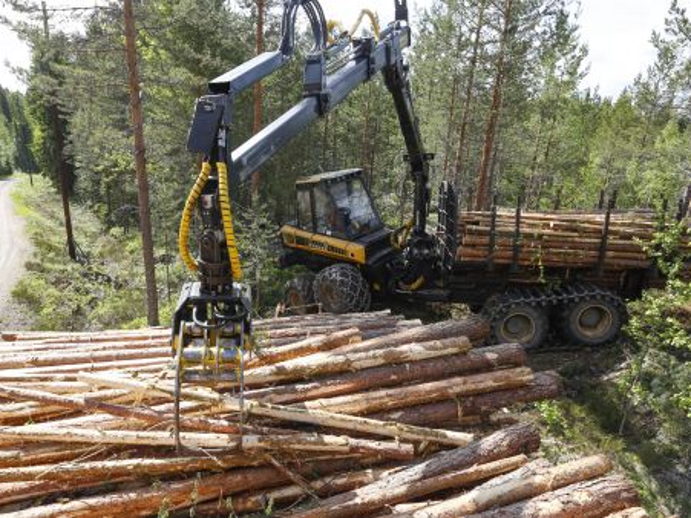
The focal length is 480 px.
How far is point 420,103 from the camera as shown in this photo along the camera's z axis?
2947cm

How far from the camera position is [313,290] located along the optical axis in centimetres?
1084

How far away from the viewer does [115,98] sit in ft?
59.9

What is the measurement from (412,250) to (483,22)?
12291 millimetres

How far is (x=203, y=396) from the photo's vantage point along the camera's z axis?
504 cm

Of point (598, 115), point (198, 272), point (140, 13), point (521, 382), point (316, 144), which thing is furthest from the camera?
point (598, 115)

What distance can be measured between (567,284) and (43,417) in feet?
30.0

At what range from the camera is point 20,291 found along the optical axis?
1993 cm

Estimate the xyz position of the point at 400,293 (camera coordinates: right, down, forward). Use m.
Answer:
(1.18, 0.75, 10.63)

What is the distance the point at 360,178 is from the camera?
11.2 metres

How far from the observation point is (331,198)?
10658 millimetres

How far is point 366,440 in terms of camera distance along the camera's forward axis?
5029mm

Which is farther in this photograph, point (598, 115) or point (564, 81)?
point (598, 115)

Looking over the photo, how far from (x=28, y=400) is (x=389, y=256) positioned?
23.9ft

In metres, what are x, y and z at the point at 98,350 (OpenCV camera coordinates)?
(-3.71, 1.37, 7.04)

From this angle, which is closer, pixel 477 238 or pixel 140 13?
pixel 477 238

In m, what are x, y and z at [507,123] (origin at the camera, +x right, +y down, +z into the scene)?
(7.64, -6.42, 23.43)

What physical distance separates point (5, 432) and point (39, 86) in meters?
11.7

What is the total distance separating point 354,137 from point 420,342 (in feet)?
83.2

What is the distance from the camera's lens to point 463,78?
20.4 meters

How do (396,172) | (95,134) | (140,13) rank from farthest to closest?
(396,172) > (95,134) > (140,13)

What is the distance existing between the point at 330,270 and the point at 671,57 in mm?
24256
